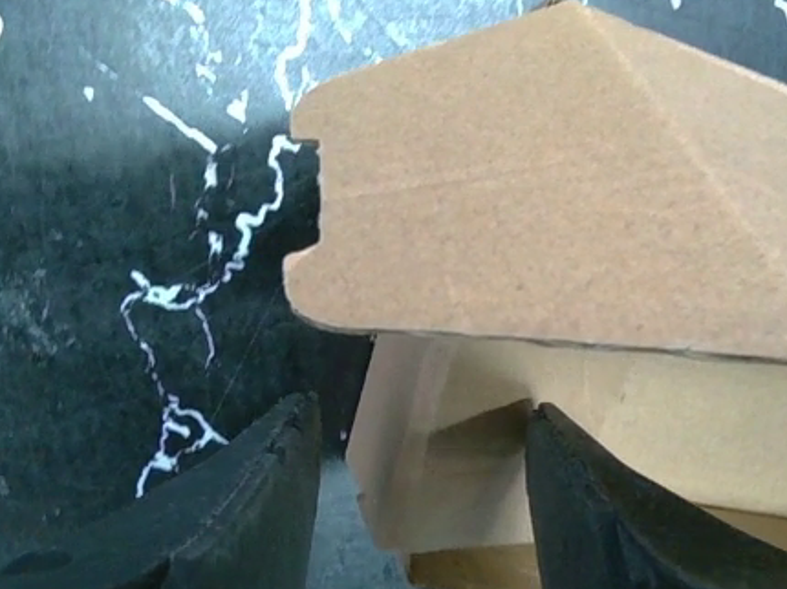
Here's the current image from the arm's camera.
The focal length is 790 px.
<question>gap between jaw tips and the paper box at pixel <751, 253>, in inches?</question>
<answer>3.0 inches.</answer>
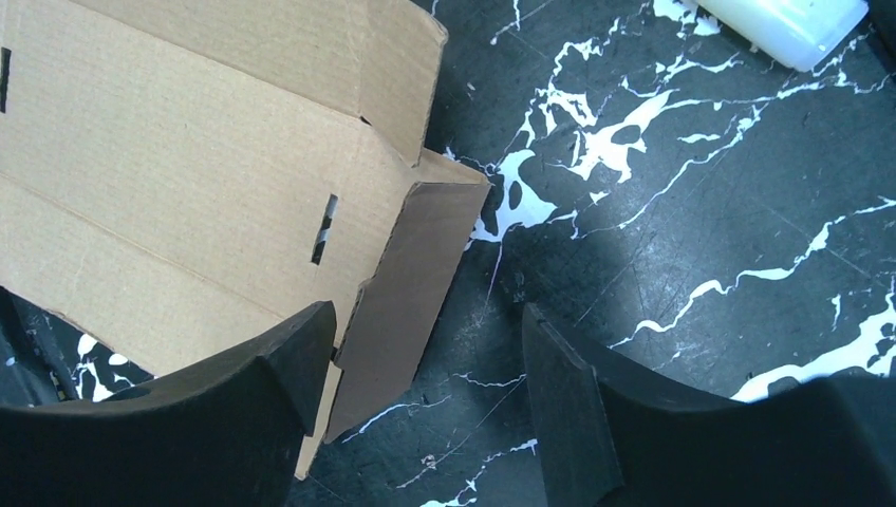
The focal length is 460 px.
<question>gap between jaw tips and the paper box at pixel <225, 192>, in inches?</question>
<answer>4.0 inches.</answer>
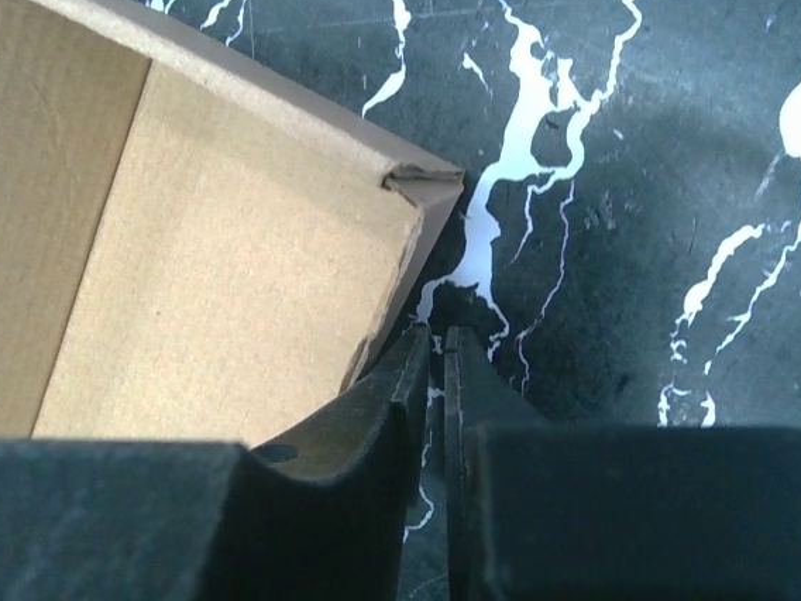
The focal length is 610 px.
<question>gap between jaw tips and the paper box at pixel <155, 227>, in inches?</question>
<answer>3.3 inches.</answer>
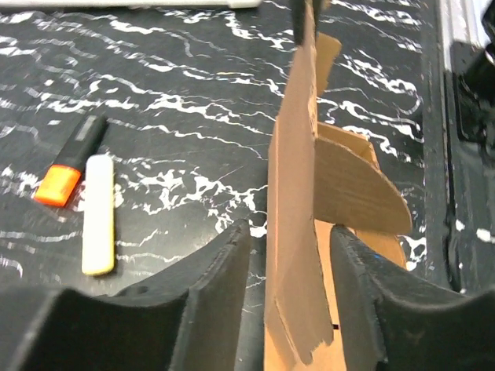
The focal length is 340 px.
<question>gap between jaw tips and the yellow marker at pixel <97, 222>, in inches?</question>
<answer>8.9 inches.</answer>
